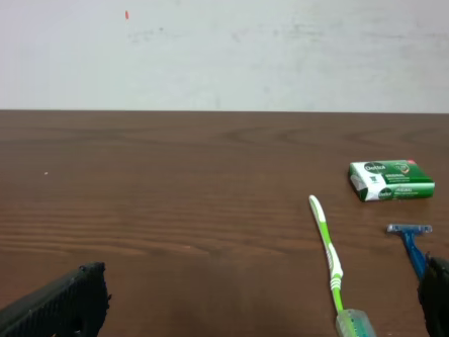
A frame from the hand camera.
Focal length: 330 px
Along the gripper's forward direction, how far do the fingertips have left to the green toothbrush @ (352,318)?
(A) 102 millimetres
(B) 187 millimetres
(A) 102 millimetres
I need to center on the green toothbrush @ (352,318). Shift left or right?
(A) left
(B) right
(B) right
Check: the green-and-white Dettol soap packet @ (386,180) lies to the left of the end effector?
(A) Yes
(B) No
(B) No
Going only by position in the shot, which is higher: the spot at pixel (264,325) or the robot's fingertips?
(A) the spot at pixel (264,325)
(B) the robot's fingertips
(B) the robot's fingertips
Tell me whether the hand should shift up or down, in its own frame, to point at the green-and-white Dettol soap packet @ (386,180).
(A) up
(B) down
(B) down
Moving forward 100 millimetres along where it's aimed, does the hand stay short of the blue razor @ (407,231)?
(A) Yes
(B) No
(A) Yes
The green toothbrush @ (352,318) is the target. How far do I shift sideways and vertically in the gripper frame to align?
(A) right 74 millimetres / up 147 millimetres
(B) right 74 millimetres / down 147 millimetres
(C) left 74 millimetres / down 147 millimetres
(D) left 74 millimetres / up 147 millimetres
(B) right 74 millimetres / down 147 millimetres
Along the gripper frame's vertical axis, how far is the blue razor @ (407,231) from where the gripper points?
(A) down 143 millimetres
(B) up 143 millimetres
(A) down 143 millimetres
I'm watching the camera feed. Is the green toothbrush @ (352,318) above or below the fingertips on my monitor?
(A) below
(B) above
(A) below
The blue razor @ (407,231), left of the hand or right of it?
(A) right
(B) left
(A) right
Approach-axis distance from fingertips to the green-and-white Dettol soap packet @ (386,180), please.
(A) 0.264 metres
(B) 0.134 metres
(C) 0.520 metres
(A) 0.264 metres
